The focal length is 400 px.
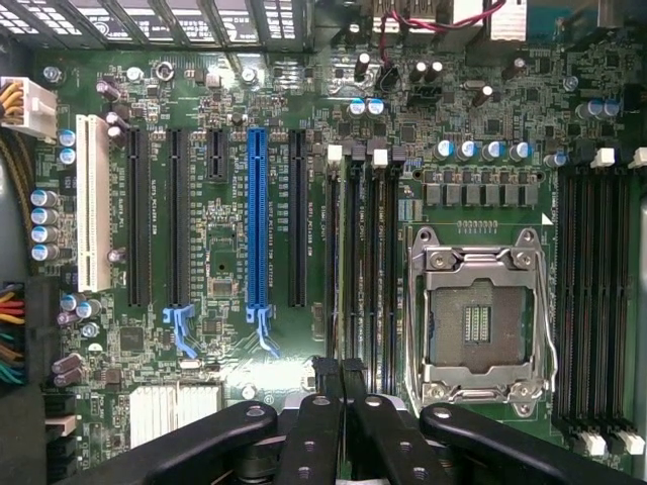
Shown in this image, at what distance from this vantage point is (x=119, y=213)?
20.6 cm

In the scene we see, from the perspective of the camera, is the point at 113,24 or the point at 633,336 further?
the point at 633,336

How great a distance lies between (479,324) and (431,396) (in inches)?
1.82

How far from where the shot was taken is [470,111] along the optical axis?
0.211m

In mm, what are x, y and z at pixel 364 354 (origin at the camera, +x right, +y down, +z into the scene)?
(22, 57, 212)

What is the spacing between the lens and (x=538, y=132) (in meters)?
0.213

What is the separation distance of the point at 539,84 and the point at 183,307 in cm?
22.2

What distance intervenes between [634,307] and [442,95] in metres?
0.157

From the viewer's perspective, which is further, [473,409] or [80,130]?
[473,409]

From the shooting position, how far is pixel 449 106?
211mm

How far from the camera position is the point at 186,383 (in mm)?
210

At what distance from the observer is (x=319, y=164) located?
209mm

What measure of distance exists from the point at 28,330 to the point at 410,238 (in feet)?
0.627

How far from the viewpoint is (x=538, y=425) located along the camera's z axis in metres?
0.218

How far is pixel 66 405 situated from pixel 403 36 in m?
0.256

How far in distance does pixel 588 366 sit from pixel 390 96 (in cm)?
18.2

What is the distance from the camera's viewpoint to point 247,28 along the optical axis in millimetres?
184

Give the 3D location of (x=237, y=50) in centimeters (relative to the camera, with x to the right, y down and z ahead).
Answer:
(-4.4, -10.2, 20.4)

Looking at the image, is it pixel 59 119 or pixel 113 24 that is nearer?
pixel 113 24

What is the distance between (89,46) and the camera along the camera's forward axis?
7.91 inches

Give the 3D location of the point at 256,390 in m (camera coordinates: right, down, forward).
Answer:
(-0.035, 0.077, 0.212)
